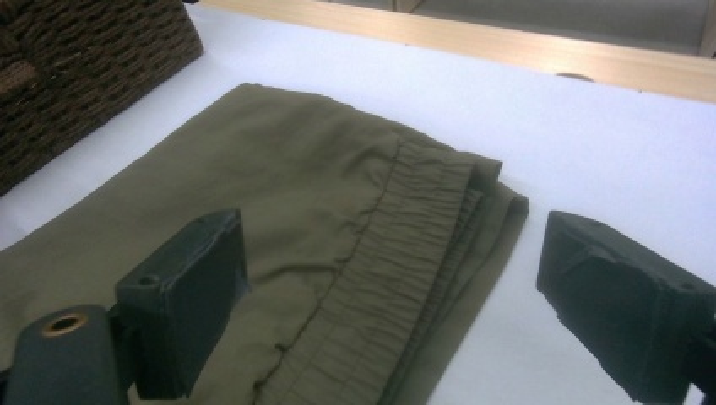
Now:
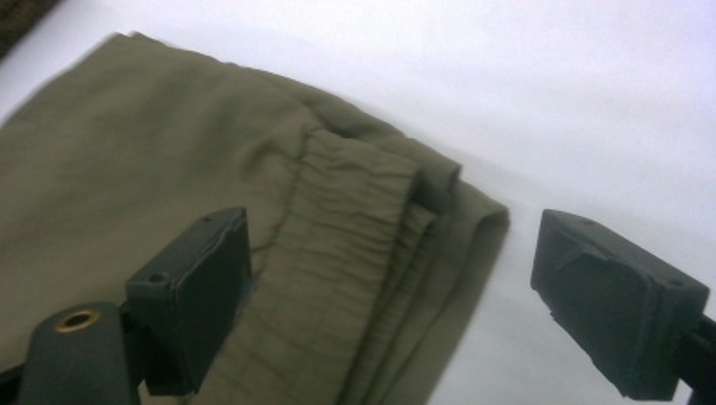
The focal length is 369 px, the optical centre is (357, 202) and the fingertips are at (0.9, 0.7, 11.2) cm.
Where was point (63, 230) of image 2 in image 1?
[204, 204]
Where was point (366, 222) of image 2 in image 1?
[442, 192]
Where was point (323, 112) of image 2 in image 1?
[406, 136]
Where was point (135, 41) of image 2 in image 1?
[262, 88]
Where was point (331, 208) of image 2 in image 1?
[417, 187]
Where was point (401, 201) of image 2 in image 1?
[466, 179]
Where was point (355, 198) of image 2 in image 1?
[434, 179]
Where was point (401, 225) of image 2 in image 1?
[464, 196]
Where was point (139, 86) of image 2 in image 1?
[274, 113]
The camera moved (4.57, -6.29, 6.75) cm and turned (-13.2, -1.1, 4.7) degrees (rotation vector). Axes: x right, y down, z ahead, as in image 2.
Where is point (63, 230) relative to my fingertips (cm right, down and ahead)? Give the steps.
In image 1: (204, 204)
Lens distortion: small
Corrected for the turn = (204, 204) rotated by (13.2, 1.1, -4.7) degrees = (206, 131)
Shift in x = 206 - 63 = 143 px
Pixels from centre = 206 - 357 = -151 px
Depth = (focal length × move right - pixels from centre × move ahead) / shift = (369 × 4.57 - (-151) × 6.75) / 143 = (1686.33 - (-1019.25)) / 143 = 2705.58 / 143 = 18.9 cm
Right of the camera ≈ -15.2 cm
Down from the camera ≈ 1.5 cm
Offset = (right, down, depth) - fingertips = (-15.2, 1.5, 18.9) - (0.9, 0.7, 11.2) = (-16.1, 0.8, 7.7) cm
Between the fingers? no
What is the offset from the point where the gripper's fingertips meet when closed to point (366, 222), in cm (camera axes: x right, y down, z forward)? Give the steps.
In image 1: (442, 192)
Lens distortion: small
Corrected for the turn = (442, 192) rotated by (13.2, 1.1, -4.7) degrees = (448, 97)
Shift in y = 97 - 222 = -125 px
Pixels from centre = 97 - 202 = -105 px
Depth = (focal length × move down - pixels from centre × move ahead) / shift = (369 × (-6.29) - (-105) × 6.75) / (-125) = (-2321.01 - (-708.75)) / (-125) = -1612.26 / (-125) = 12.9 cm
Right of the camera = (x - centre x) × depth / focal length = (366 - 357) × 12.9 / 369 = 0.3 cm
Down from the camera = (y - centre y) × depth / focal length = (222 - 202) × 12.9 / 369 = 0.7 cm
Offset = (right, down, depth) - fingertips = (0.3, 0.7, 12.9) - (0.9, 0.7, 11.2) = (-0.6, 0.0, 1.7) cm
Between the fingers? no
